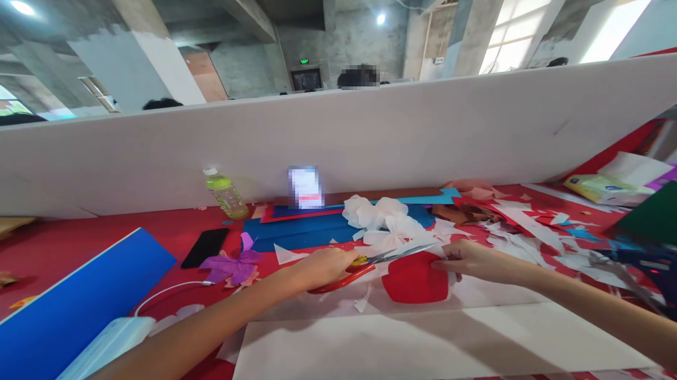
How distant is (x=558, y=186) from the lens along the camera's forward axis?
65.2 cm

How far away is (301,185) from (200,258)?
349 millimetres

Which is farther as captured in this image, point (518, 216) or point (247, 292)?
point (518, 216)

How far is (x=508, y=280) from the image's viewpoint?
0.729 ft

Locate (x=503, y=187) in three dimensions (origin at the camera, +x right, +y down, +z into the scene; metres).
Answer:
(0.519, -0.006, 0.645)

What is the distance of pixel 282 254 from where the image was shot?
432 mm

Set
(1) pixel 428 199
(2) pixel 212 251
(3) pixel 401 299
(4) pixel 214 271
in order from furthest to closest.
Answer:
(1) pixel 428 199
(2) pixel 212 251
(4) pixel 214 271
(3) pixel 401 299

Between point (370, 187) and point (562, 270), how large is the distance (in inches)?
17.06

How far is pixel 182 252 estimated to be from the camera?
0.459 m

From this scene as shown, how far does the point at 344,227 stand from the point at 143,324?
0.433m

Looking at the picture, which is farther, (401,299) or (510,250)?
(510,250)

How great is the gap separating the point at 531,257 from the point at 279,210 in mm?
589

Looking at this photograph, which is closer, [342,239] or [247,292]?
[247,292]

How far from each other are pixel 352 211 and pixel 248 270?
0.998 feet

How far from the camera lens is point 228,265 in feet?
1.307

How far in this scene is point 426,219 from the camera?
0.503 metres

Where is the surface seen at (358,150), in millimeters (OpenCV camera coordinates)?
(55, -144, 554)

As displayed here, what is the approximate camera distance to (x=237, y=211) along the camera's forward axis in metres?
0.563

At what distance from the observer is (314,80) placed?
5.309 metres

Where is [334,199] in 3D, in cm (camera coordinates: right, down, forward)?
(-1.2, 3.8, 55.8)

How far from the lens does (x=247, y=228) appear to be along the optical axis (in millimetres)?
510

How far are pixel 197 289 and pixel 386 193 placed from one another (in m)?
0.537

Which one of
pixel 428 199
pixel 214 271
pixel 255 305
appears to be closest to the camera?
pixel 255 305
